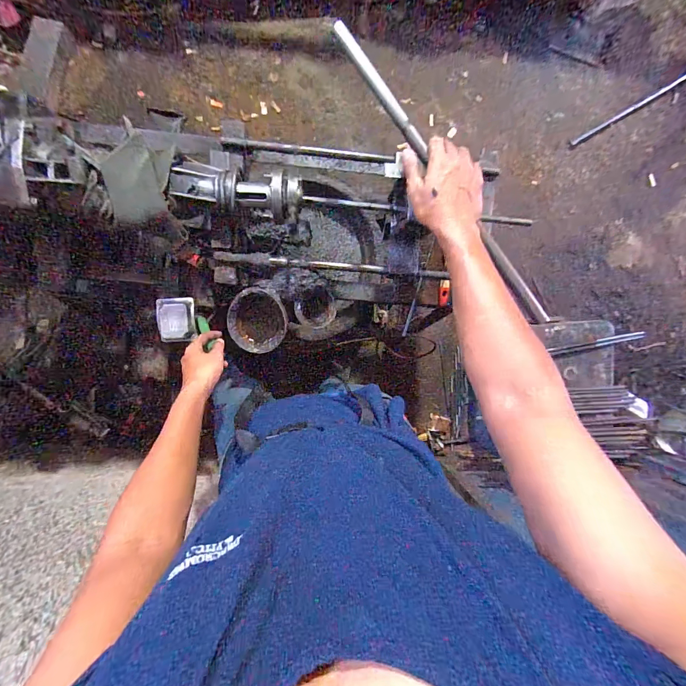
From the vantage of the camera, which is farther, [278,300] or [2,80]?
[2,80]

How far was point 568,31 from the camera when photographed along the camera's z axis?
128.1cm

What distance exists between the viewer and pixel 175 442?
0.440 meters

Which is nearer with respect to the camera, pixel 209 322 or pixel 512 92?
pixel 209 322

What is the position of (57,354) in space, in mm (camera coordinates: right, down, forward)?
(-982, 38, 1171)

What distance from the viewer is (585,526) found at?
0.903 ft

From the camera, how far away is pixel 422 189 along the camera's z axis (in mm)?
450

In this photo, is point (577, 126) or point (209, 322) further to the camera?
point (577, 126)

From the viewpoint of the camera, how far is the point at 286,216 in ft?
1.922

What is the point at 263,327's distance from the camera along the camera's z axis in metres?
0.694

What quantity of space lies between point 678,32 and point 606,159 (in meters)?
0.643

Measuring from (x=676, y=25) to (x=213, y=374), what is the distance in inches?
89.63

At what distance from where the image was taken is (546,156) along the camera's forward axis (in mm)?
1421

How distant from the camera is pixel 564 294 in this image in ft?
4.627

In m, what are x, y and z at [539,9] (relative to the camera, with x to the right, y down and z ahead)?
(0.677, -1.155, 1.251)

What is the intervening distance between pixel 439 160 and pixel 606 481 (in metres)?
0.385

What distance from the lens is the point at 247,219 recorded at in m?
0.602

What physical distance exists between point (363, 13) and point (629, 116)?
1163mm

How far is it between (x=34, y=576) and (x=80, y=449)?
22.23 inches

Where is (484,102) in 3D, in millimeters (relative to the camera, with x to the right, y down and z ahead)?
(535, -918, 1370)

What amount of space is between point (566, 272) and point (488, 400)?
127.8 cm
